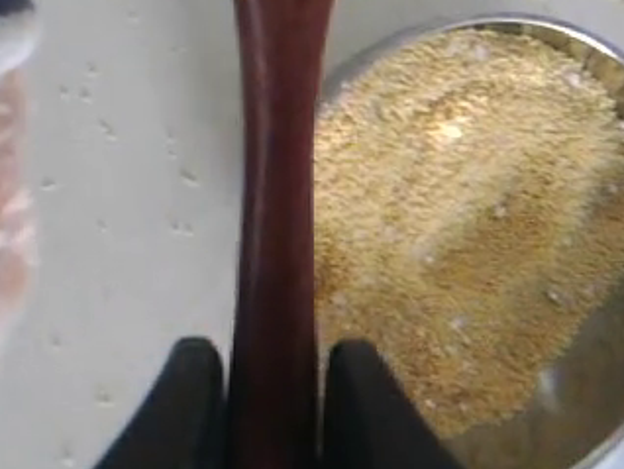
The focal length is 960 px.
From the lens, the spot at pixel (542, 118) is about 279 millimeters away.
The 3D distance between the spot at pixel (552, 52) and the spot at pixel (216, 108) comes to 102 millimeters.
Measured from the camera, the spot at pixel (552, 52) sits behind the spot at pixel (265, 40) by 170 millimeters.
The real-world distance between the spot at pixel (534, 405) and the spot at pixel (73, 324) is approximately 142 millimeters.
The real-world distance between the spot at pixel (265, 40) and the spot at pixel (201, 271) is approximately 206 millimeters.
The photo places the spot at pixel (216, 108) at a depth of 298 millimeters.
Seen from the camera, the spot at pixel (534, 405) lies at a depth of 305 millimeters.
